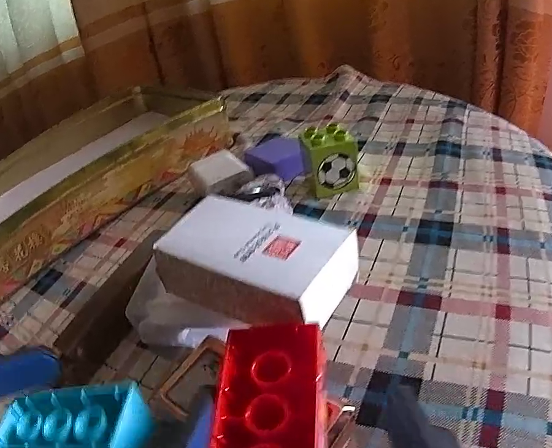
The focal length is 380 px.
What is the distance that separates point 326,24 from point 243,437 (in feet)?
2.349

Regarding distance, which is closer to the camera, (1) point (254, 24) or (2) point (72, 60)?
(1) point (254, 24)

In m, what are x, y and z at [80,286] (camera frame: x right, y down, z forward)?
(-0.135, 0.037, 0.233)

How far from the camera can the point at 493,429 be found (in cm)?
10.3

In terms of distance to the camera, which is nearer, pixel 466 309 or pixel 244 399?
pixel 244 399

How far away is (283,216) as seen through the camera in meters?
0.153

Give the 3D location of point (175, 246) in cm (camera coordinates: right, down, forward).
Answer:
(-4.2, 0.8, 15.2)

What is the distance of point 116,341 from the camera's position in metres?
0.185

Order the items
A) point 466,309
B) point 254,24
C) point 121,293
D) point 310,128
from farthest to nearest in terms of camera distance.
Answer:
point 254,24
point 310,128
point 121,293
point 466,309

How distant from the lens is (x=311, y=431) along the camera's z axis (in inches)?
3.52

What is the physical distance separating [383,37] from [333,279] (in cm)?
61.5

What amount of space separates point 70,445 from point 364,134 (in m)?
0.315

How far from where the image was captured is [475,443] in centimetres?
10.1

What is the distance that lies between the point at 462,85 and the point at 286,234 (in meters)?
0.619

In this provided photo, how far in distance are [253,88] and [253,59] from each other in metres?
0.308

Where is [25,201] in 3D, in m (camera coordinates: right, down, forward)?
(-0.272, -0.037, 0.347)

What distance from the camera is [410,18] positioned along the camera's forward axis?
0.593 meters

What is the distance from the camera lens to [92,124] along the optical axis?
0.428 metres

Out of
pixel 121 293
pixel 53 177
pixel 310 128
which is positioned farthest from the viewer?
pixel 53 177

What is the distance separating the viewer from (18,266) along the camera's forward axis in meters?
0.237

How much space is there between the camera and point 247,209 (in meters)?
0.161

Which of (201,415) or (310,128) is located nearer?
(201,415)

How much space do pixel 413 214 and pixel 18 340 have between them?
0.878 feet
